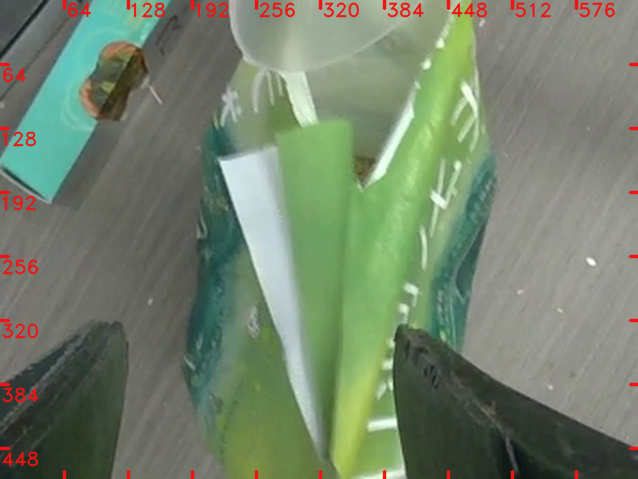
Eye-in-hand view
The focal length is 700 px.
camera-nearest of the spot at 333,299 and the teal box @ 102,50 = The spot at 333,299.
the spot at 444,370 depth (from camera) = 111 millimeters.
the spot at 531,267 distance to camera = 440 millimeters.
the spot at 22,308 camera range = 440 millimeters.
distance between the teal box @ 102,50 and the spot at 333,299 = 303 millimeters.
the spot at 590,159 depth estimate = 443 millimeters.
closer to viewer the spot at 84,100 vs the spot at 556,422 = The spot at 556,422.
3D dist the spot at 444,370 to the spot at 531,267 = 347 millimeters.
